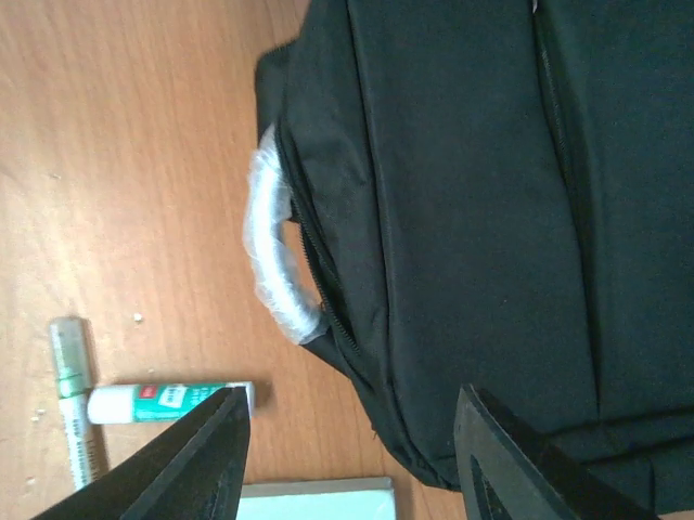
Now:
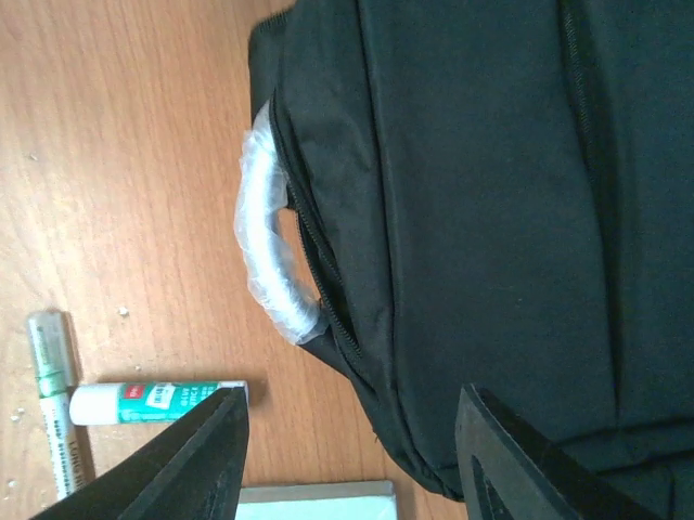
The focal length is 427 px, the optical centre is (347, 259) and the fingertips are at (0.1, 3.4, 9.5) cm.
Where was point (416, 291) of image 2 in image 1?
[410, 293]
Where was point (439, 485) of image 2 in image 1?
[434, 476]
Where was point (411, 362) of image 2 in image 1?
[406, 358]
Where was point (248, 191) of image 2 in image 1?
[256, 204]
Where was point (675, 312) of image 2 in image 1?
[647, 311]
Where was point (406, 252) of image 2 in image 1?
[399, 257]
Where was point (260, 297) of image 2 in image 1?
[266, 300]
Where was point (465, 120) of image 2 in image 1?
[452, 138]
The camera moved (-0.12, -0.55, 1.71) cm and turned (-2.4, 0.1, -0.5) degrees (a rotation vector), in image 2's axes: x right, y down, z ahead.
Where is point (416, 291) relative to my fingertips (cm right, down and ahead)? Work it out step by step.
Same point in image 1: (410, 293)
Lens distortion: small
With the camera's turn undone = (410, 293) rotated by (2.4, -0.1, 0.5) degrees = (409, 276)
Disparity in y = 276 − 291 = -15 px
Pixels from centre = 276 − 259 = 17 px
Depth = (focal length × move down − pixels from centre × move ahead) ÷ disparity = (427 × (-0.55) − 17 × 1.71) ÷ (-15) = (-234.85 − 29.07) ÷ (-15) = -263.92 ÷ (-15) = 17.6 cm
Right of the camera = (x − centre x) × depth ÷ focal length = (416 − 347) × 17.6 ÷ 427 = 2.8 cm
Down from the camera = (y − centre y) × depth ÷ focal length = (291 − 259) × 17.6 ÷ 427 = 1.3 cm
Offset = (right, down, depth) − fingertips = (2.8, 1.3, 17.6) − (0.1, 3.4, 9.5) = (2.7, -2.1, 8.1) cm
Would the fingertips close on that exact spot? no
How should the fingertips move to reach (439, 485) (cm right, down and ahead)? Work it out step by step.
Same point in image 1: (434, 476)
Lens distortion: small
With the camera's turn undone = (434, 476) rotated by (2.4, -0.1, 0.5) degrees = (430, 455)
Disparity in y = 455 − 485 = -30 px
Pixels from centre = 455 − 259 = 196 px
Depth = (focal length × move down − pixels from centre × move ahead) ÷ disparity = (427 × (-0.55) − 196 × 1.71) ÷ (-30) = (-234.85 − 335.16) ÷ (-30) = -570.01 ÷ (-30) = 19.0 cm
Right of the camera = (x − centre x) × depth ÷ focal length = (439 − 347) × 19.0 ÷ 427 = 4.1 cm
Down from the camera = (y − centre y) × depth ÷ focal length = (485 − 259) × 19.0 ÷ 427 = 10.1 cm
Offset = (right, down, depth) − fingertips = (4.1, 10.1, 19.0) − (0.1, 3.4, 9.5) = (4.0, 6.7, 9.5) cm
Would the fingertips close on that exact spot? no
